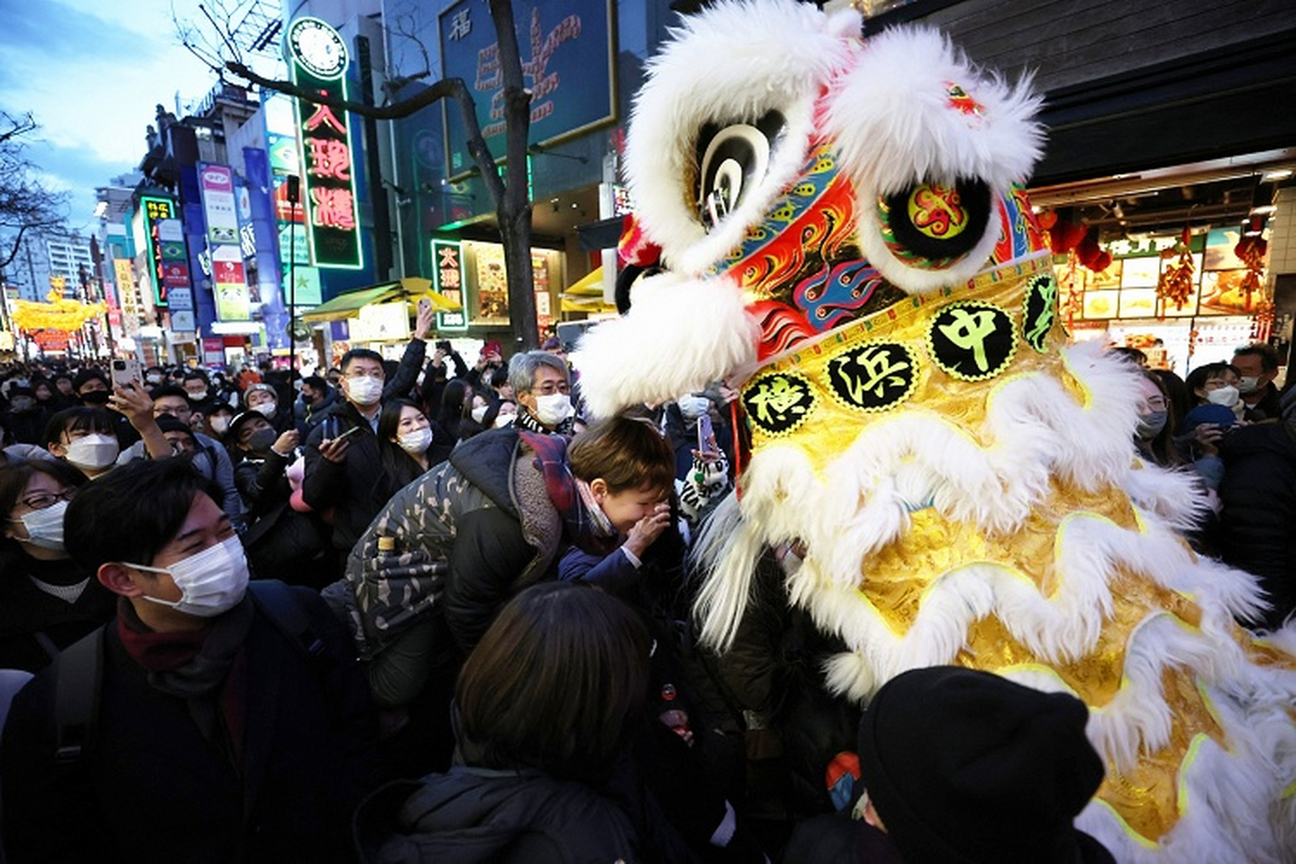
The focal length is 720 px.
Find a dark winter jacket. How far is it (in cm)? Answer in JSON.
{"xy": [450, 553], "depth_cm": 175.9}
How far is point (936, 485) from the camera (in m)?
1.20
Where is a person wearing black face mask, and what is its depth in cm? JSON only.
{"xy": [271, 505], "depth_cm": 285.0}
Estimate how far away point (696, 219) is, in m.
1.41
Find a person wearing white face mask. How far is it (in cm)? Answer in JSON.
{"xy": [352, 449], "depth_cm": 277.8}
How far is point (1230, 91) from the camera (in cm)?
303.3
